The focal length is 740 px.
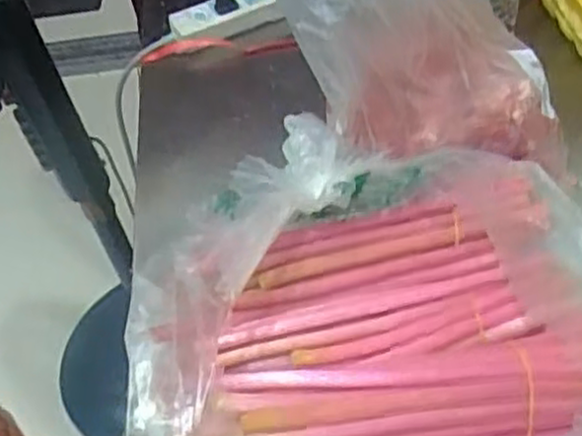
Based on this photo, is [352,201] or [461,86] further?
[461,86]

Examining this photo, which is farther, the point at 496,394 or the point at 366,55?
the point at 366,55

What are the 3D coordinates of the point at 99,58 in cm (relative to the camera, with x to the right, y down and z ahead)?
(-64.3, -54.1, 254.8)

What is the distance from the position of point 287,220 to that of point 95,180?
0.735 meters

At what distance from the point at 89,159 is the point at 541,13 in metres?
0.742

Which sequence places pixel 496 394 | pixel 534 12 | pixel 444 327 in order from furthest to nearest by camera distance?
pixel 534 12 > pixel 444 327 > pixel 496 394

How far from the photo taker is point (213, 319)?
1.860 ft

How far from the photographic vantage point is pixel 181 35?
945mm

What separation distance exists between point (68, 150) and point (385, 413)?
2.800 feet

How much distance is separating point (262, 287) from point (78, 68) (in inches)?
84.95

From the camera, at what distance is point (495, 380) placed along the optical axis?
0.501 meters

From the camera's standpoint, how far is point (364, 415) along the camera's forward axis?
49.9 cm

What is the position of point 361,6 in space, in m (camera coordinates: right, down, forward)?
(0.059, -0.176, 0.604)

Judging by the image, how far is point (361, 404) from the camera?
50.3 centimetres

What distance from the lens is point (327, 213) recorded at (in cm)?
60.7

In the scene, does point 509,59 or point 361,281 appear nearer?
point 361,281

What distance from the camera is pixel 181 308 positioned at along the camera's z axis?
23.59 inches

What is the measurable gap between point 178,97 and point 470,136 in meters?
0.405

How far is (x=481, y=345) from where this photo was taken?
21.83 inches

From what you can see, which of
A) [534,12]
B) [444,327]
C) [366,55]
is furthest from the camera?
[534,12]

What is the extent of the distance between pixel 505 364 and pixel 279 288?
0.621ft

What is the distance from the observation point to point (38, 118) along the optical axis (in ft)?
3.710

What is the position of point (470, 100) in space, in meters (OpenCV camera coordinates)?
(0.165, -0.109, 0.667)
